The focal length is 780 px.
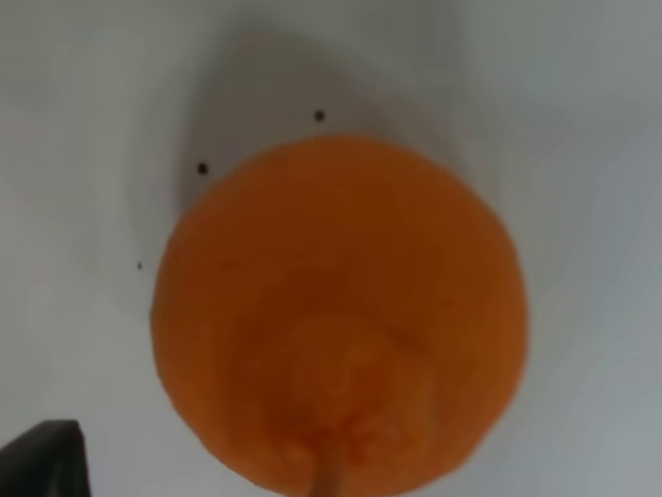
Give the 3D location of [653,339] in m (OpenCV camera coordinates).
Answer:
(0.088, 0.025, 0.213)

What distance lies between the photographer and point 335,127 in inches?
7.99

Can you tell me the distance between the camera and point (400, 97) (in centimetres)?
20.0

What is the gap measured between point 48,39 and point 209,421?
0.110m

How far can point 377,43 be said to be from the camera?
0.649 feet

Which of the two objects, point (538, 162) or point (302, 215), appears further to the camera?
point (538, 162)

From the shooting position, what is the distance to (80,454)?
0.392 ft

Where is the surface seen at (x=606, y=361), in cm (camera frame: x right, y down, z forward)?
(7.6, 3.1, 21.5)

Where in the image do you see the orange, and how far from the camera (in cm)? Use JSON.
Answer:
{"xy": [340, 317], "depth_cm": 14.1}

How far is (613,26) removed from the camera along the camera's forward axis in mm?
195

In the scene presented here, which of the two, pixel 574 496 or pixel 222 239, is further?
pixel 574 496

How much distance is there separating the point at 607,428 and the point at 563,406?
14 mm

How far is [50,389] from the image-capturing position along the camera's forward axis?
0.226 meters

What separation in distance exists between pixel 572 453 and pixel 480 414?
8.2cm

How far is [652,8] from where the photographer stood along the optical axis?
194 millimetres

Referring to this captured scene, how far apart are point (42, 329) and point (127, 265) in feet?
0.102

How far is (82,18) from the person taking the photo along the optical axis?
0.201m
